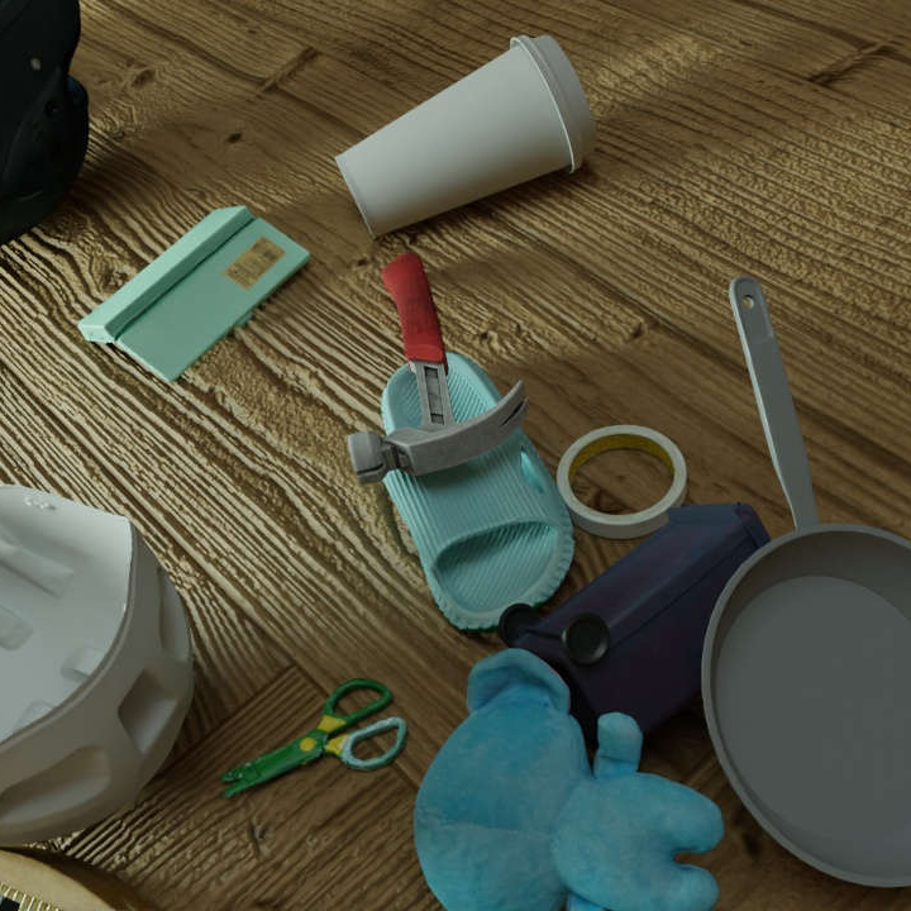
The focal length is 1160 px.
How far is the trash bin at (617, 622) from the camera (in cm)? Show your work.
Edge pixels: (514, 647), (751, 506)
True size ≈ 17.0 cm
Size in pixels = sqrt((751 - 514)^2 + (647 - 506)^2) = 276 px
Distance from the camera = focal length * true size / size in pixels = 1160 * 17.0 / 276 = 71.4 cm
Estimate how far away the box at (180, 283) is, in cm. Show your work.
Edge pixels: (126, 352), (276, 228)
True size ≈ 17.8 cm
Size in pixels = sqrt((276 - 126)^2 + (352 - 228)^2) = 195 px
Distance from the camera = focal length * true size / size in pixels = 1160 * 17.8 / 195 = 105.9 cm
